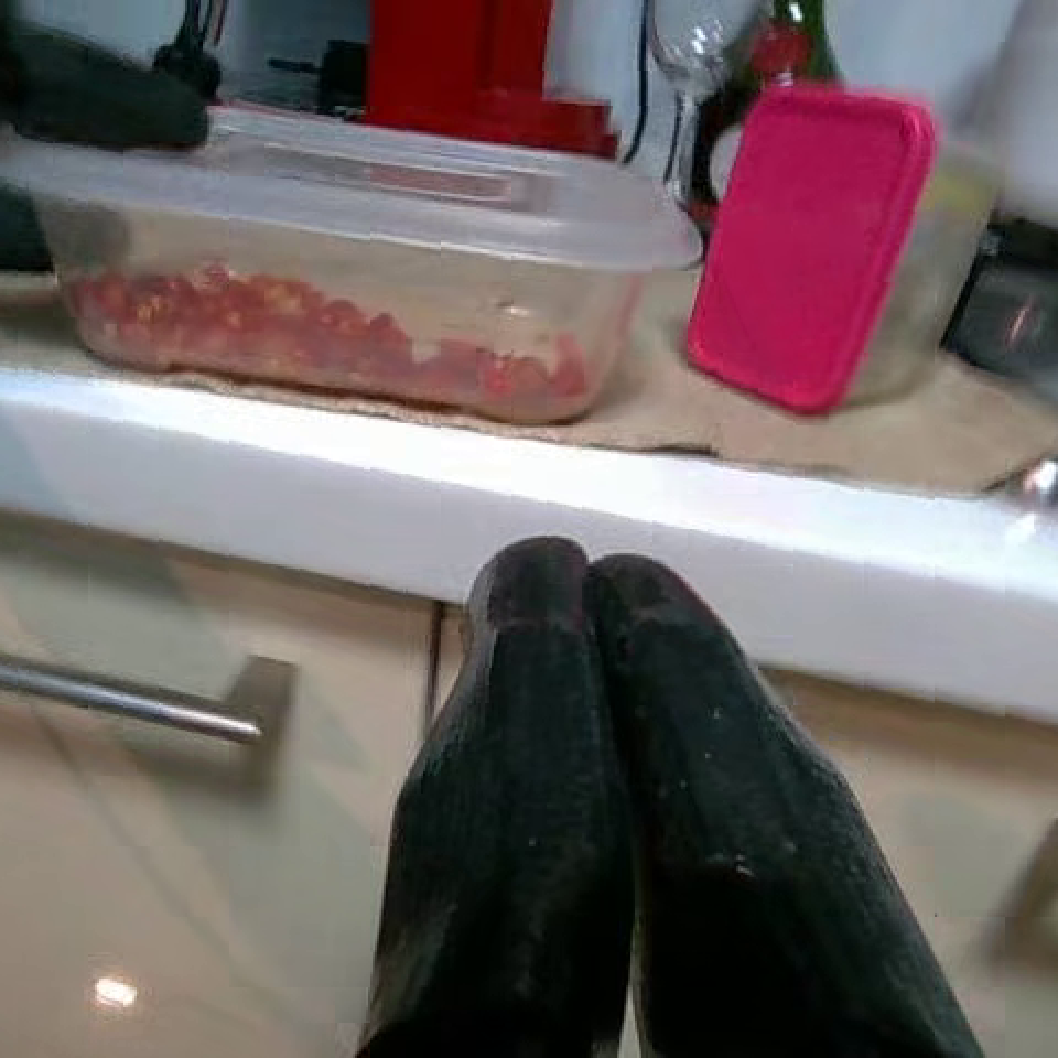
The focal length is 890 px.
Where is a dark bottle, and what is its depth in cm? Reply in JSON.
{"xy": [792, 49], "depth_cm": 56.7}
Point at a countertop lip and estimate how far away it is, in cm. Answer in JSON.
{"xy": [988, 605], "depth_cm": 21.1}
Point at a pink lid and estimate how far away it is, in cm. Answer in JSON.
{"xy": [832, 170], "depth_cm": 26.8}
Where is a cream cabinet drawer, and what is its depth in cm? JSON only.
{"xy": [42, 880], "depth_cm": 34.3}
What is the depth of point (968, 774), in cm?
24.5
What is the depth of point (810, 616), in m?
0.221
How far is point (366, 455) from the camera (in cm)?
23.0
